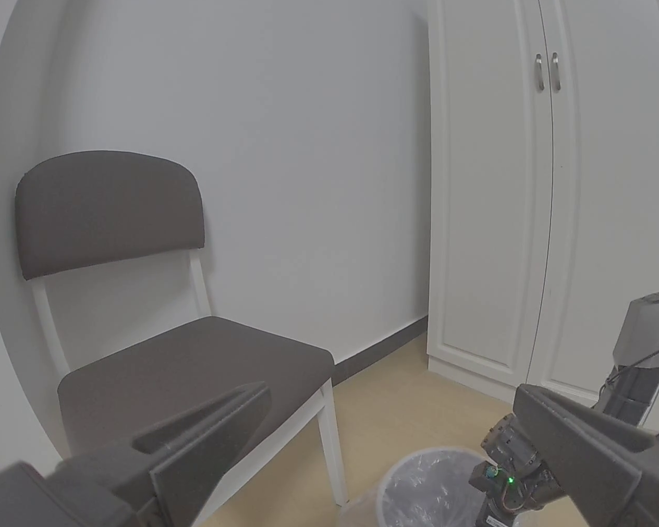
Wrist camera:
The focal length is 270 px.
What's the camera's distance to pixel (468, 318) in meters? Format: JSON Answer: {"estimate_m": 0.814}
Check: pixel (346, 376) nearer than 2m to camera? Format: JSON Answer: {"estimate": true}
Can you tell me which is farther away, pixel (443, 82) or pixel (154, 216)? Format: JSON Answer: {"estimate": "pixel (443, 82)"}
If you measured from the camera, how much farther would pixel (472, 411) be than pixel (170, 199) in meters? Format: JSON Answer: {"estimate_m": 0.213}
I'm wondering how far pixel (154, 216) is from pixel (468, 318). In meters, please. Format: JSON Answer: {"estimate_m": 0.919}
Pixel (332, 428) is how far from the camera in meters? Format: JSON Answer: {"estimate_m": 0.461}
